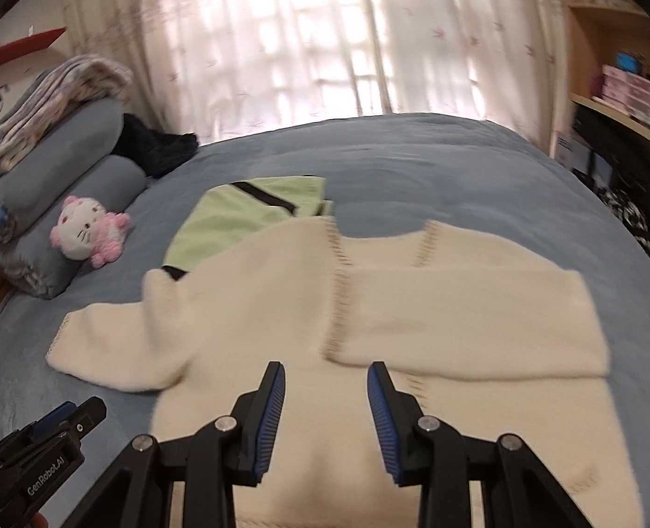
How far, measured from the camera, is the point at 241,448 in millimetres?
65

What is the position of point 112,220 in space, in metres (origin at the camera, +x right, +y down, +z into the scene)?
(-0.564, -0.134, 0.597)

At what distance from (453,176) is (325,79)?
83.7 cm

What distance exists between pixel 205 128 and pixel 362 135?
0.789 metres

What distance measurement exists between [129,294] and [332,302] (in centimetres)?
40.0

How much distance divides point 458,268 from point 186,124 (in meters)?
1.360

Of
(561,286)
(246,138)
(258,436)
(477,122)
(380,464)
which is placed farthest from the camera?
(246,138)

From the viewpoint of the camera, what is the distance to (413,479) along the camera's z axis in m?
0.058

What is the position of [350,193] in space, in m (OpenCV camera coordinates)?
(0.053, -0.150, 0.585)

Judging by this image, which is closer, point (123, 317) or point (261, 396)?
point (261, 396)

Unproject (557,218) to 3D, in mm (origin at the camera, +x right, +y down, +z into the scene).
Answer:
(487, -112, 444)

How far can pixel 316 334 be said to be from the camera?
320mm

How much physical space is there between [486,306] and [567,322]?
0.411 ft

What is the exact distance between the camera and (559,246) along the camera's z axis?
1.257 feet

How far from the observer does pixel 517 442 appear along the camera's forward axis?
5.6 cm

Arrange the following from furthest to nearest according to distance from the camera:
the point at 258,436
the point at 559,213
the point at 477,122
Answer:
the point at 477,122 → the point at 559,213 → the point at 258,436

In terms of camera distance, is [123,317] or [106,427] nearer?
[106,427]

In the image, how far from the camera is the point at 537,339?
259mm

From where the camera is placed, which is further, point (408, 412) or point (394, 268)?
point (394, 268)

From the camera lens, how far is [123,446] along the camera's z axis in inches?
8.77

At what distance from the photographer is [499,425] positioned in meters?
0.199

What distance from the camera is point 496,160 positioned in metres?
0.649
